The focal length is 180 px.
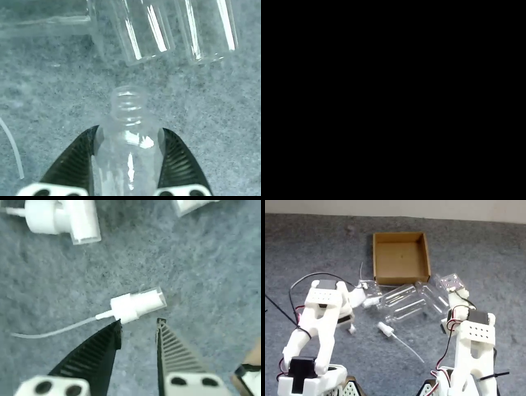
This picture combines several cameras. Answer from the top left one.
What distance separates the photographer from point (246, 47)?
0.179 m

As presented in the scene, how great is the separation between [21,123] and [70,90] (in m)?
0.055

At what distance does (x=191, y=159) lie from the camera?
9.2 centimetres

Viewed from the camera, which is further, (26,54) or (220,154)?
(220,154)

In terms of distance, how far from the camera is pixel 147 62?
17.1 centimetres

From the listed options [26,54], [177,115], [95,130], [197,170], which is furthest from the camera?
[177,115]

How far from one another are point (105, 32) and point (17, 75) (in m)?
0.085

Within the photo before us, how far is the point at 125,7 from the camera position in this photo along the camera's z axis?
0.525ft

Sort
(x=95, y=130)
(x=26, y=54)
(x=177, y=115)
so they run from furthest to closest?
(x=177, y=115), (x=26, y=54), (x=95, y=130)

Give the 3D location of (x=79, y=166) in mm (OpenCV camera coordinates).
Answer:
(-27, 33, 89)

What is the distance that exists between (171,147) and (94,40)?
0.371ft

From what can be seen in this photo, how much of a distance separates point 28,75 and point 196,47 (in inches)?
6.08

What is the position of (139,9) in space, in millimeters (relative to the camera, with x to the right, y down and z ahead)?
(4, -78, 161)

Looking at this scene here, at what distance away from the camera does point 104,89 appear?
0.172 metres

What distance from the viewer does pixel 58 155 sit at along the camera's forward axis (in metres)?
0.179

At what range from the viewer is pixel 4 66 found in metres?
0.158

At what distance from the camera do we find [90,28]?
0.526 ft

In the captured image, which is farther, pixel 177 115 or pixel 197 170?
pixel 177 115

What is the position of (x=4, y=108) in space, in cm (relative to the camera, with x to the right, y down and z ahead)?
(-11.6, 0.9, 16.5)

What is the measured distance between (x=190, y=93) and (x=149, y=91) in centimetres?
4.1

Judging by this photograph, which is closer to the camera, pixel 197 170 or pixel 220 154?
pixel 197 170

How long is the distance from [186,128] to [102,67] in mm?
104

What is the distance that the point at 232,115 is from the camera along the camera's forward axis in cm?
19.2
